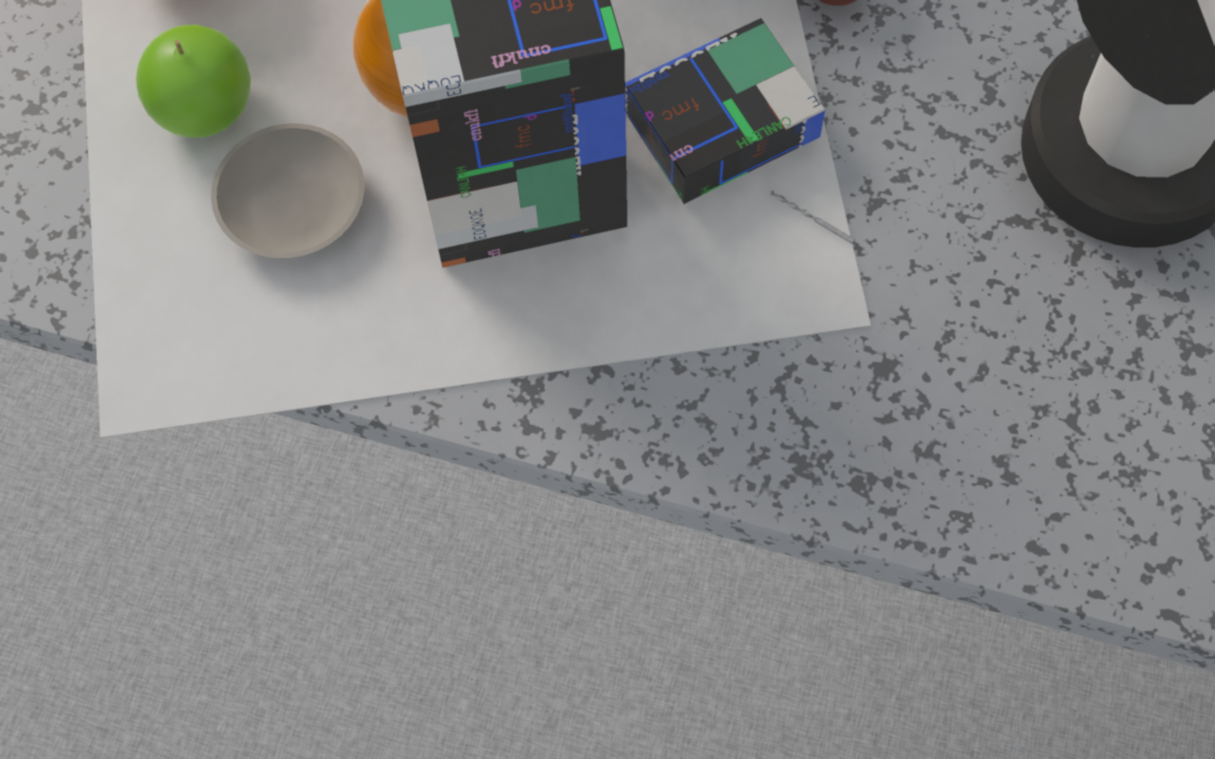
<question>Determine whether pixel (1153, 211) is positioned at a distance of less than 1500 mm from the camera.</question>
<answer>Yes</answer>
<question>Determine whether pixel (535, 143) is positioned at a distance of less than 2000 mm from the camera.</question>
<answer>Yes</answer>
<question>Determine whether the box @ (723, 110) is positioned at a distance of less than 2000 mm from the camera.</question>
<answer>Yes</answer>
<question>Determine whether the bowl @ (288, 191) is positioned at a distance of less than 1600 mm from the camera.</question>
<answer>Yes</answer>
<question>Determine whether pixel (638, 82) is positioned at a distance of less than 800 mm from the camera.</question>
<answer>No</answer>
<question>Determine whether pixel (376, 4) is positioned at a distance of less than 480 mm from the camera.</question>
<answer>No</answer>
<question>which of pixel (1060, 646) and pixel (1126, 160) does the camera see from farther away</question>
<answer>Pixel (1060, 646)</answer>
